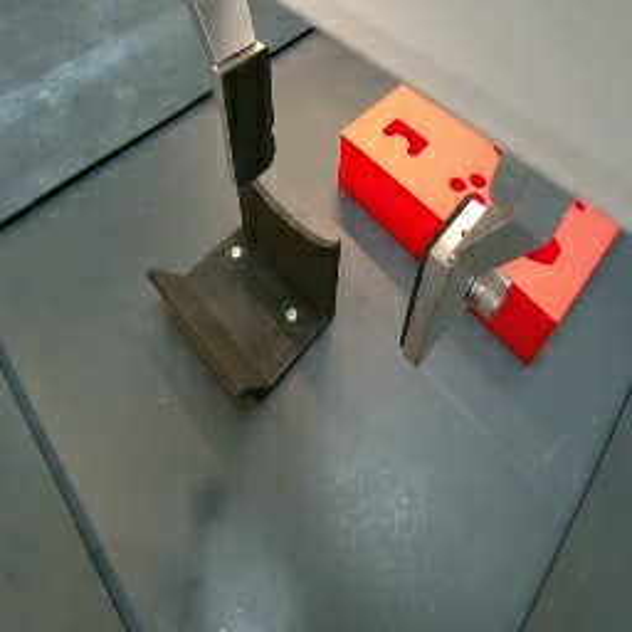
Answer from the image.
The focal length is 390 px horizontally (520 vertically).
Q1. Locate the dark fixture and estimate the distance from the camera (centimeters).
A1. (250,309), 33.9 centimeters

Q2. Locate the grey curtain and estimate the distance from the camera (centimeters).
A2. not in frame

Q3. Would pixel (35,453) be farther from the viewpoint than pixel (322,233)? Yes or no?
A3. no

